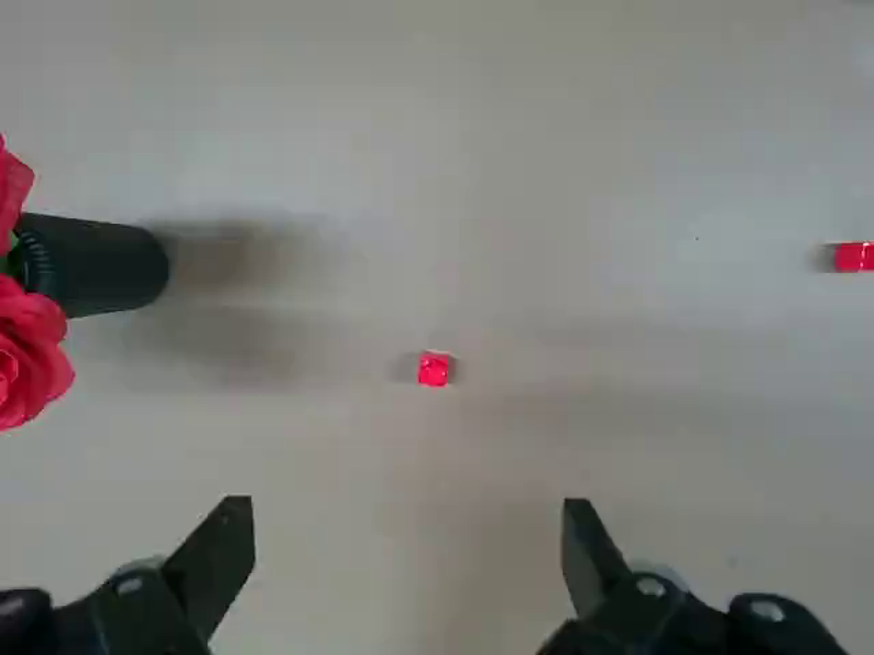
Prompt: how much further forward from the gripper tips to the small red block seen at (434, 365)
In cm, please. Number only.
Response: 41.5

